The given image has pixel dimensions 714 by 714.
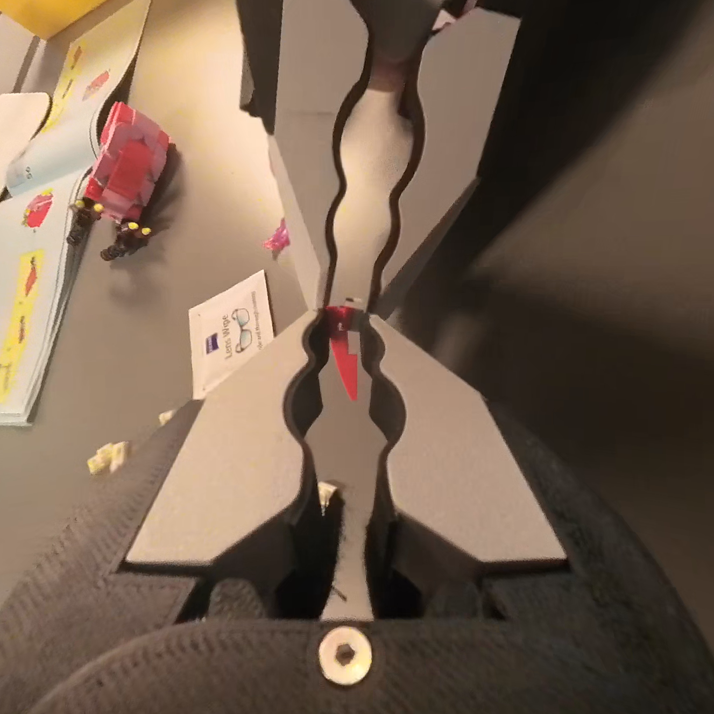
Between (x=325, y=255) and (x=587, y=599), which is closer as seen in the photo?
(x=587, y=599)

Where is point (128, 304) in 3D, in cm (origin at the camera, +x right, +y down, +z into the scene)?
(-13.9, -3.1, 26.1)

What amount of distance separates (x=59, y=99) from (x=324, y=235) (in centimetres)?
43.1

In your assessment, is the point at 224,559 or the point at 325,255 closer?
the point at 224,559

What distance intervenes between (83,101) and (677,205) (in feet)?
1.473

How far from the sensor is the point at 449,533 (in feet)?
0.223

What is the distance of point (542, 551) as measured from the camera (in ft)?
0.216

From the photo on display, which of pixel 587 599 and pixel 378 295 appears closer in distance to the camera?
pixel 587 599

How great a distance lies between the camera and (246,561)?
0.064 m

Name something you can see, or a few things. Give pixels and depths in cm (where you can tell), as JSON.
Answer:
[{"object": "white sachet", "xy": [226, 336], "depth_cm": 21.3}, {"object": "open booklet", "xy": [19, 319], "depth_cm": 31.0}, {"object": "grey plate", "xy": [355, 340]}, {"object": "grey table", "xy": [148, 336], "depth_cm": 24.4}, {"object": "red-pink brick model", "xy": [128, 171], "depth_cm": 26.3}]

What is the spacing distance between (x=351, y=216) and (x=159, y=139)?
16.5cm

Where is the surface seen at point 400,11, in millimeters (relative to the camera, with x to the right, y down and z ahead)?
(13, -109, 138)

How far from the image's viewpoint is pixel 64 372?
270mm

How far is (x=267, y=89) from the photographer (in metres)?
0.127

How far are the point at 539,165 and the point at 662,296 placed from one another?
0.068 meters

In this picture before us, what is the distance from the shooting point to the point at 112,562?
0.063 m

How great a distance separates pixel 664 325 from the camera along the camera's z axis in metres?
0.134

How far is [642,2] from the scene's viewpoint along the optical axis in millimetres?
169
